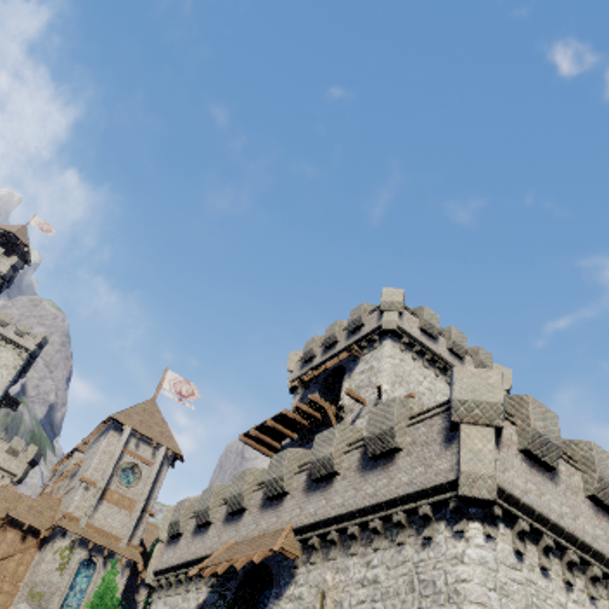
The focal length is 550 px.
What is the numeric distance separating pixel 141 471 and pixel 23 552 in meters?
9.88

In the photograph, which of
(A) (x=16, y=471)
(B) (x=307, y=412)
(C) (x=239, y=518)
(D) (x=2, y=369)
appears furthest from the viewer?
(D) (x=2, y=369)

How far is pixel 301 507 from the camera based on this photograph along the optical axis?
20.1m

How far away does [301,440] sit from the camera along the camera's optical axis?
35232mm

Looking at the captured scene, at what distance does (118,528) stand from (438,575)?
32.5 m

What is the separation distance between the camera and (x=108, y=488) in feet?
133

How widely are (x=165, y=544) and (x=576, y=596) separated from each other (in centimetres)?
2020

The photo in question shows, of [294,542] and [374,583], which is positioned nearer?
[374,583]

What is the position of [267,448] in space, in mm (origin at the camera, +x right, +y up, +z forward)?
(-2775, -10236, 38744)

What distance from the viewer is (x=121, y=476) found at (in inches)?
1659

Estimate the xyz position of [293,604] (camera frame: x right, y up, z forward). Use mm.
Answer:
(-438, -9897, 18028)

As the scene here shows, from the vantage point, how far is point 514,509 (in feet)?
49.2

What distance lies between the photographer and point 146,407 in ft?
157

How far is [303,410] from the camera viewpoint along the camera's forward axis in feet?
110

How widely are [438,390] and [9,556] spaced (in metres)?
31.7

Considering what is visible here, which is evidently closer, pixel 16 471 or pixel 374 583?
pixel 374 583

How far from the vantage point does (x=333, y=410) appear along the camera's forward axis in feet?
109

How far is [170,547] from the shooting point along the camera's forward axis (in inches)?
1086

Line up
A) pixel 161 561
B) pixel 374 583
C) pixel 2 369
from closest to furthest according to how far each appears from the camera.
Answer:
1. pixel 374 583
2. pixel 161 561
3. pixel 2 369

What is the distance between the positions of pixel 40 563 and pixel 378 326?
28086 millimetres

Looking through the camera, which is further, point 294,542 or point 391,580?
point 294,542

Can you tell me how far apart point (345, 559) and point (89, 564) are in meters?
28.3

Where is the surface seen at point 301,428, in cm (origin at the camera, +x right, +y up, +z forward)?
(-31, -780, 3466)
